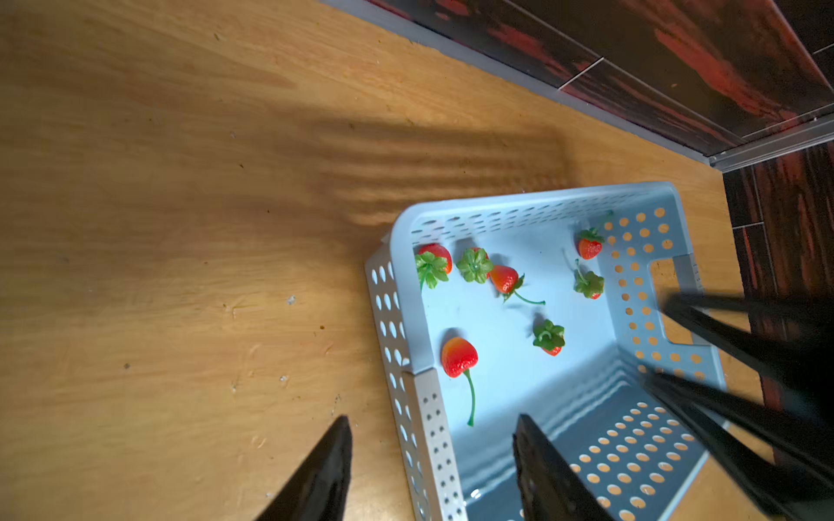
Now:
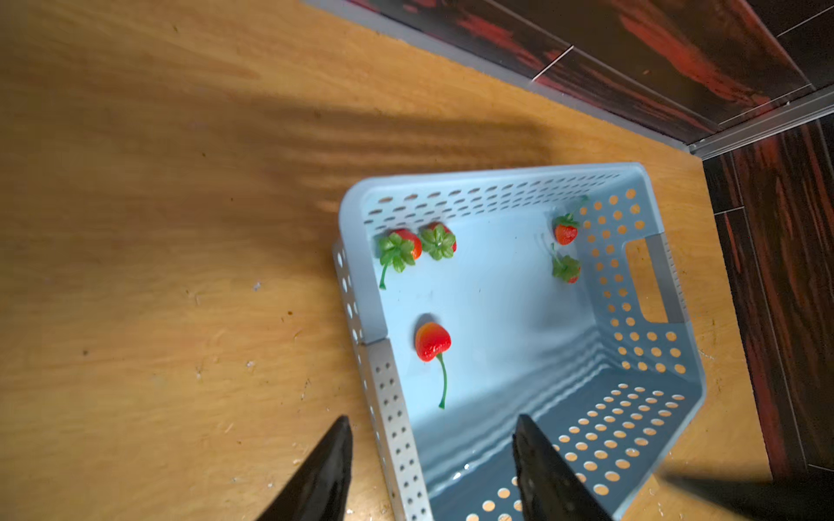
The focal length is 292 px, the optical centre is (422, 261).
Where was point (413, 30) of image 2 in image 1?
[444, 38]
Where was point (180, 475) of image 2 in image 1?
[216, 489]
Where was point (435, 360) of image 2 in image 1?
[463, 376]
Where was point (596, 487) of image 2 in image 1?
[621, 513]
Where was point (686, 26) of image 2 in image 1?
[721, 41]
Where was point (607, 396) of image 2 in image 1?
[627, 415]
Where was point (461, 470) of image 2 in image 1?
[482, 488]
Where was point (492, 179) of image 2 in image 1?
[531, 202]
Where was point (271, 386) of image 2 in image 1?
[303, 401]
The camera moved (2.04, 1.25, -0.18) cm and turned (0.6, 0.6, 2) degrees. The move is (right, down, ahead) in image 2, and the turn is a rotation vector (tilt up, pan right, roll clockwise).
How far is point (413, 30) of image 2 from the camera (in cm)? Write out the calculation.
Match in image 1: (444, 38)
Lens distortion: small, but non-square pixels can throw off triangulation
Estimated depth ≈ 28.4 cm
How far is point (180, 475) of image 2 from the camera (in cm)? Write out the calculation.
Match in image 1: (216, 489)
Lens distortion: small, but non-square pixels can throw off triangulation
Estimated depth ≈ 14.9 cm
